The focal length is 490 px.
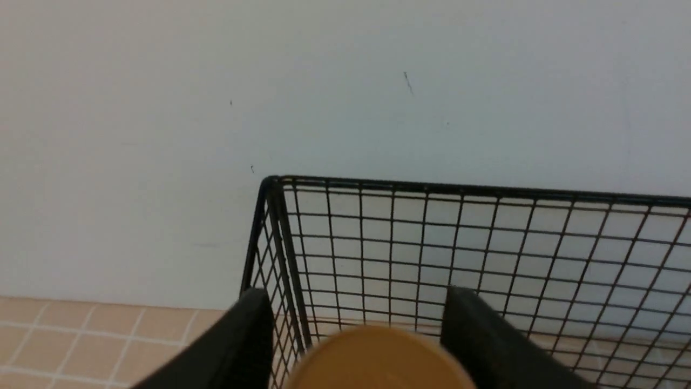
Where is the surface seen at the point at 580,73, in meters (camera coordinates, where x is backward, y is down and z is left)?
(-0.241, -0.063, -0.114)

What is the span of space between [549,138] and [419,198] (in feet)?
0.266

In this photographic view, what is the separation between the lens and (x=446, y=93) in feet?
0.845

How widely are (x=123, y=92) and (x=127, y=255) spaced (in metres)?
0.169

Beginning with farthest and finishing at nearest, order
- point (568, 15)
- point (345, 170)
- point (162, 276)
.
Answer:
point (162, 276) > point (345, 170) > point (568, 15)

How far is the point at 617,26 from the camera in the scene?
225mm

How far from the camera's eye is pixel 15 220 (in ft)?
1.241

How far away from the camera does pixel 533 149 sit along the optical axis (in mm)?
273

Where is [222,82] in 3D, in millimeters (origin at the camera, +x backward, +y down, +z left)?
(-269, -65, 69)

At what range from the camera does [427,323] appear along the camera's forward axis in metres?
0.402

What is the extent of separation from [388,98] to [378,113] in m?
0.011

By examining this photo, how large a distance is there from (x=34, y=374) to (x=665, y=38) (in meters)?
0.525

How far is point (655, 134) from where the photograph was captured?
25.7 cm

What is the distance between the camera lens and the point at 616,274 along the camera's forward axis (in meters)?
0.330

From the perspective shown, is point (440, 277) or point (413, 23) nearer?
point (413, 23)

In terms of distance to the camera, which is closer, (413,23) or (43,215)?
(413,23)

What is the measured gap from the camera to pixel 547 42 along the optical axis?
233 millimetres

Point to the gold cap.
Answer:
[378,356]
